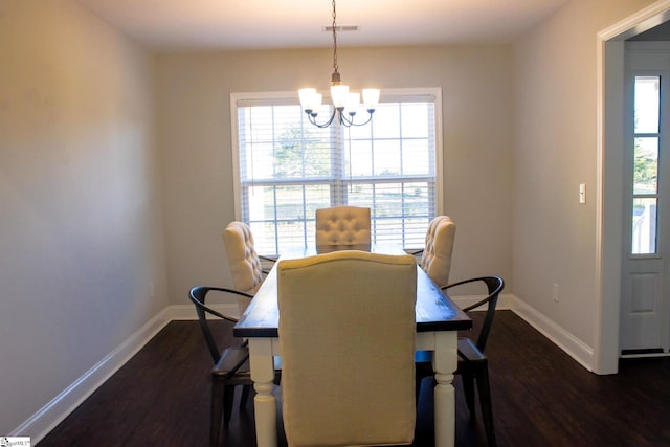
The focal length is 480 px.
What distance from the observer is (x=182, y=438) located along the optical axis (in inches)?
93.5

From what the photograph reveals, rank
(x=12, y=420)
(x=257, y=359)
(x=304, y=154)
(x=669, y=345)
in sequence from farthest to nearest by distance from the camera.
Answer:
1. (x=304, y=154)
2. (x=669, y=345)
3. (x=12, y=420)
4. (x=257, y=359)

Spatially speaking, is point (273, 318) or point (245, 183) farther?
point (245, 183)

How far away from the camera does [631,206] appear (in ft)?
10.3

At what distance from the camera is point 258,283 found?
3.01 metres

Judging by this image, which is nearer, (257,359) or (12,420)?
(257,359)

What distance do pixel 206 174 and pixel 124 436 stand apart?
8.02 ft

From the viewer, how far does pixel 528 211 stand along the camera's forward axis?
13.3 ft

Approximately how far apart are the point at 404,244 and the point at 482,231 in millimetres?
721

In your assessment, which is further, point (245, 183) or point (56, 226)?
point (245, 183)

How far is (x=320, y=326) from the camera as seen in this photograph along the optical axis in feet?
5.19

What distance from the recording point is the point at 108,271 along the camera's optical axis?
10.7 ft

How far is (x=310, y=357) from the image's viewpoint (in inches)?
63.6

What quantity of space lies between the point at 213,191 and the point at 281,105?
0.99 metres

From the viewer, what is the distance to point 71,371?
9.02ft

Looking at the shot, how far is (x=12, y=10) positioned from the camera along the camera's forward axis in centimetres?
234

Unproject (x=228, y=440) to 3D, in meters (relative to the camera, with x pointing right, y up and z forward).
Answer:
(-0.53, -1.07, 2.36)

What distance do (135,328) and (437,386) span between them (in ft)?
8.60

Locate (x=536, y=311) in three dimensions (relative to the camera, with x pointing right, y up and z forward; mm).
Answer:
(1670, -729, 3941)

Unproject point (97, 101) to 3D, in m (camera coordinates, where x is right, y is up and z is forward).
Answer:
(-1.60, 0.83, 3.21)

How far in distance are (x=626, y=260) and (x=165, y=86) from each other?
12.9ft

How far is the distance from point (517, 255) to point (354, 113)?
231cm

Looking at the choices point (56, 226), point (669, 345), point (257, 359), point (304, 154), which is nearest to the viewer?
point (257, 359)
